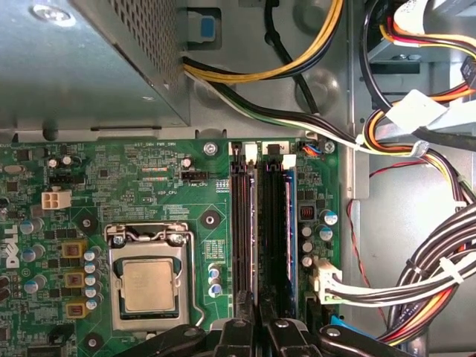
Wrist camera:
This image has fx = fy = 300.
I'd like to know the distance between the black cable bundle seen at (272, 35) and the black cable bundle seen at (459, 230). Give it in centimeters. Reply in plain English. The vector from the black cable bundle seen at (272, 35) to the black cable bundle seen at (459, 230) has a length of 15.0cm.
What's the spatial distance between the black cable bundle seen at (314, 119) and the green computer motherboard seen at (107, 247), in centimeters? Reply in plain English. The vector from the black cable bundle seen at (314, 119) to the green computer motherboard seen at (107, 247) has a length of 14.7cm.
